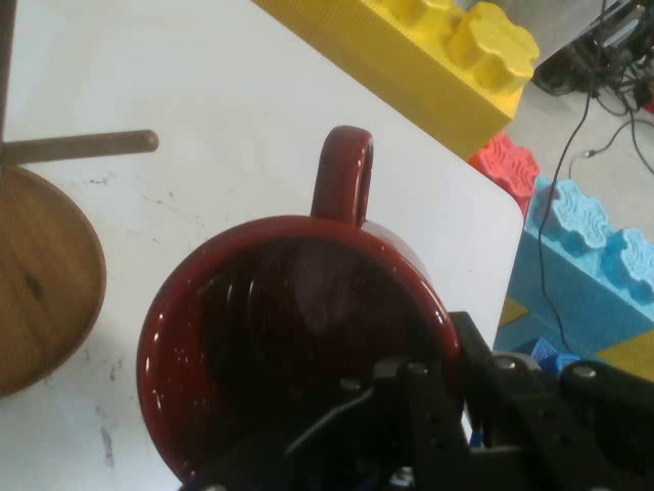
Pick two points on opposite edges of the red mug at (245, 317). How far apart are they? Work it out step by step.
Actual size: about 7.8 cm
Endpoints: (137, 365), (398, 252)
Size in the image = sqrt((398 - 137)^2 + (365 - 252)^2) = 284 px
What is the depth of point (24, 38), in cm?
44.6
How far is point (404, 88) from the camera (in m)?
0.89
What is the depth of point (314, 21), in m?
0.86
